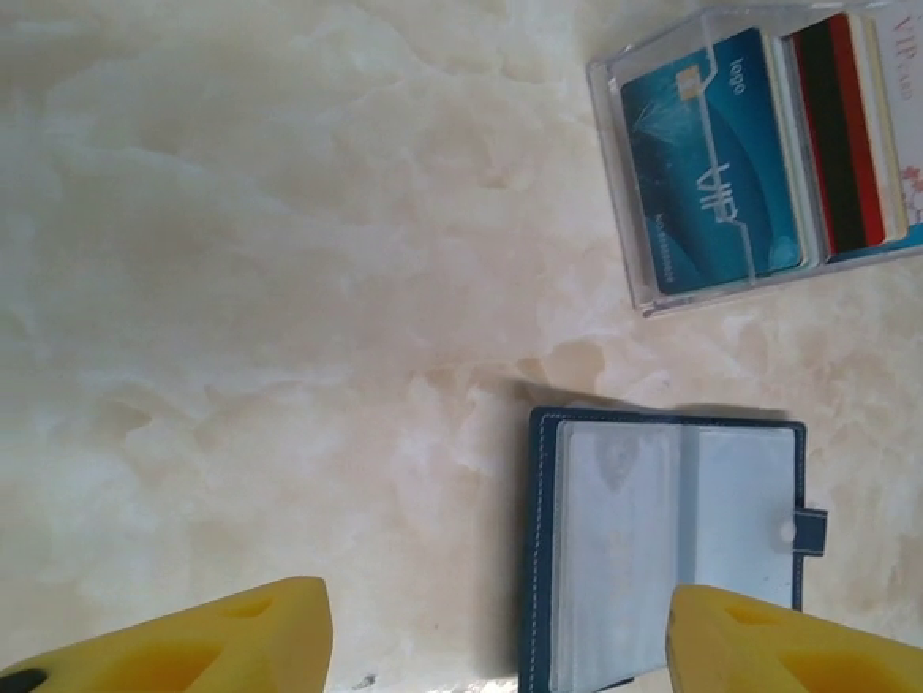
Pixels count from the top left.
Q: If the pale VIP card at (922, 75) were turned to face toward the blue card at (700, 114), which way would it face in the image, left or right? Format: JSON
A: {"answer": "left"}
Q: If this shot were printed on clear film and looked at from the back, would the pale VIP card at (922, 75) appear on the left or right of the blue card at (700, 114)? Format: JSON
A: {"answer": "left"}
